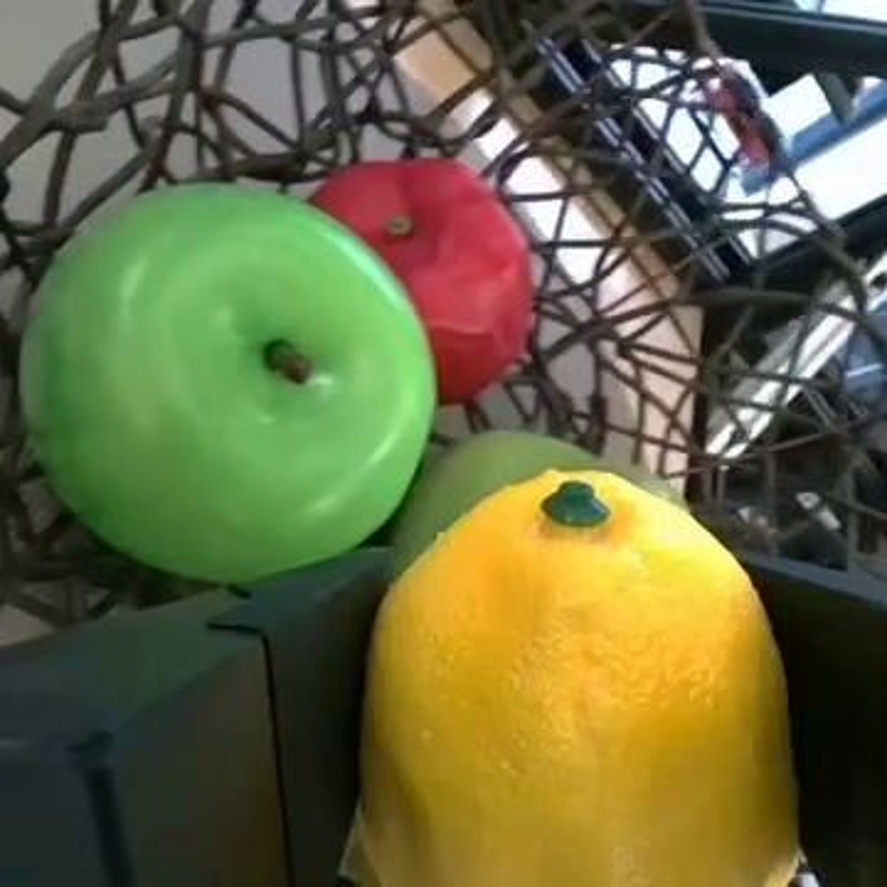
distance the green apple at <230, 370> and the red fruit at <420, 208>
0.09 m
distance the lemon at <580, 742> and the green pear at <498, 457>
0.13 m
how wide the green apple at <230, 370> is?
0.07 m
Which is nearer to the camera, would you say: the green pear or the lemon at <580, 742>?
The lemon
